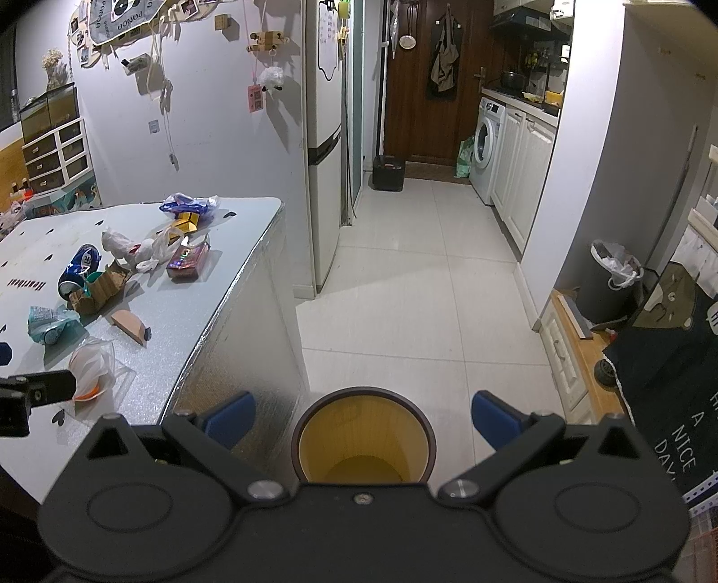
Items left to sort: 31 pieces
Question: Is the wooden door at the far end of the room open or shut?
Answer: The wooden door is shut.

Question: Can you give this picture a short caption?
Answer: Cluttered table beside a narrow kitchen

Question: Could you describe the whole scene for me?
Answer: This is an indoor home space with a pale tiled floor leading past a fridge to a kitchen area with a washing machine and white cabinets. On the left, a light-coloured table holds scattered wrappers, a blue can and other rubbish. Dark gripper parts fill the bottom of the view, with an open yellowish bin just beyond them.

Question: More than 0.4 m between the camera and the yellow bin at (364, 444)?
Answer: Yes

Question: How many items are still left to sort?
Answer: 31 pieces

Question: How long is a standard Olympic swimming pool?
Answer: A standard Olympic swimming pool is 50 metres long.

